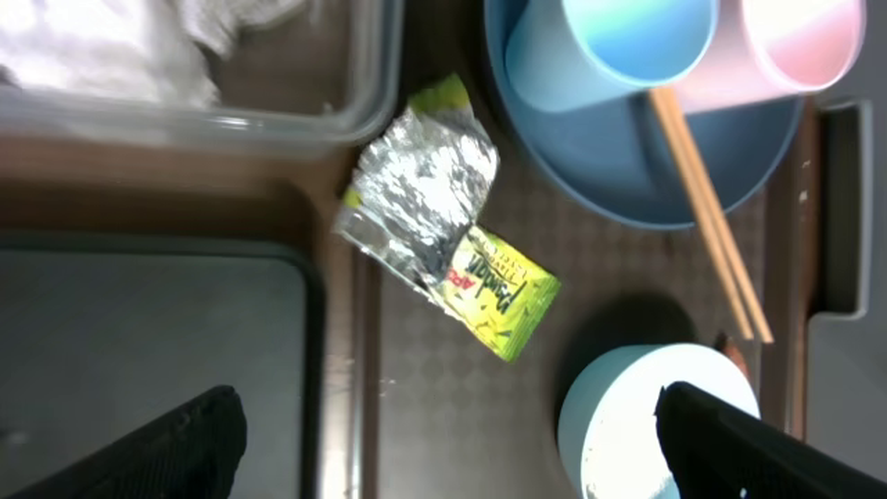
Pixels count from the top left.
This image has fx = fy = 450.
(1) Based on the wrist camera, what up or down move of the end effector aligns it with the crinkled silver foil wrapper seen at x=426, y=173 in inches?
Solution: 0.4 in up.
(2) Robot, how far forward along the approach axis is the crinkled silver foil wrapper seen at x=426, y=173 from your fingertips in inches?
Solution: 5.6 in more.
(3) How far to the left or right of where the gripper is pointing is the crinkled silver foil wrapper seen at x=426, y=173 in inches?
Solution: 0.4 in to the left.
